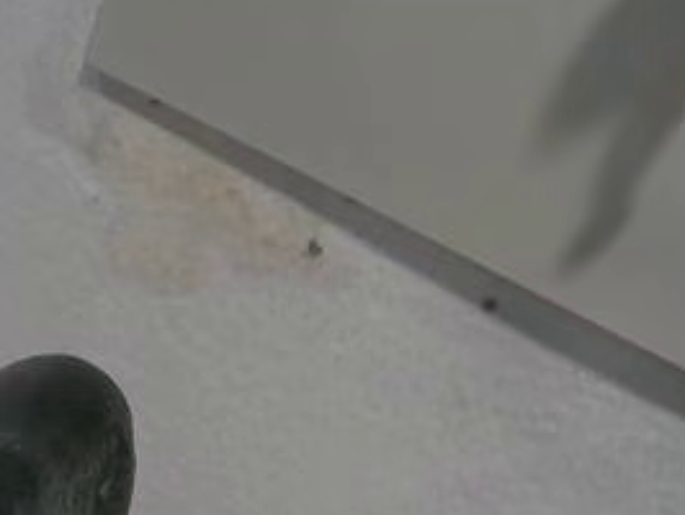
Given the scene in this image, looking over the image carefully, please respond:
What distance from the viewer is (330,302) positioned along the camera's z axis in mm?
293

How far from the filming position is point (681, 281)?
24.7 cm

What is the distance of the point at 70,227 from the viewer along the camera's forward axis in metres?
0.331

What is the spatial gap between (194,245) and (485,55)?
0.340 feet

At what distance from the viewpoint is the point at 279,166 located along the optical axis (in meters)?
0.295

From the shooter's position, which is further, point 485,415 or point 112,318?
point 112,318

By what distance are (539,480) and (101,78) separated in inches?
6.81

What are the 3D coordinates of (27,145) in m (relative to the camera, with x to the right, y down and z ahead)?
(-0.099, -0.035, 0.335)

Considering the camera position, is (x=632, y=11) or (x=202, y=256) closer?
(x=632, y=11)

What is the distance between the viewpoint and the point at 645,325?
9.93 inches

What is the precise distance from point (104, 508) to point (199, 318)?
221 millimetres

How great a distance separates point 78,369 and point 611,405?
18.6 cm

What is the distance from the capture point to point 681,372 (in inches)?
9.87

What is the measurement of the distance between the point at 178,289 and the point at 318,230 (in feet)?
0.167

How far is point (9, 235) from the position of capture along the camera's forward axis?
1.124ft

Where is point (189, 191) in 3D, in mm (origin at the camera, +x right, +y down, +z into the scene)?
(-44, -19, 309)

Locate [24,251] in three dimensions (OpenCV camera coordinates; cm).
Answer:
(-10.2, -0.2, 34.1)

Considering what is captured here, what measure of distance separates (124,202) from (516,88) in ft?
0.415

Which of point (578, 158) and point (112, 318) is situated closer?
point (578, 158)

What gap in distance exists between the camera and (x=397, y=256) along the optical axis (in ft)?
0.925

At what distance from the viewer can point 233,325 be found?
308 millimetres
